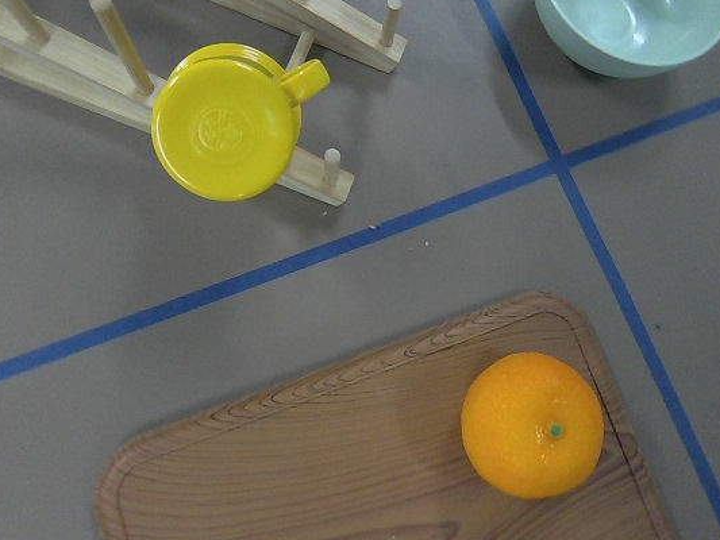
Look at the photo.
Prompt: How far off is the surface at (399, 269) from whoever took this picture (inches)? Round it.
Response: Somewhere near 16in.

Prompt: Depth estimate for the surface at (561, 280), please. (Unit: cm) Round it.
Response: Approximately 40cm.

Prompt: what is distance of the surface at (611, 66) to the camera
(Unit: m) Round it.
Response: 0.40m, roughly.

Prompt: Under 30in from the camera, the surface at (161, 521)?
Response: Yes.

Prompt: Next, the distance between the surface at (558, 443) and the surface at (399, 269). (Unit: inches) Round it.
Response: Close to 6in.

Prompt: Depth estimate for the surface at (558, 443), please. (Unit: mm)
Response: Approximately 317mm.

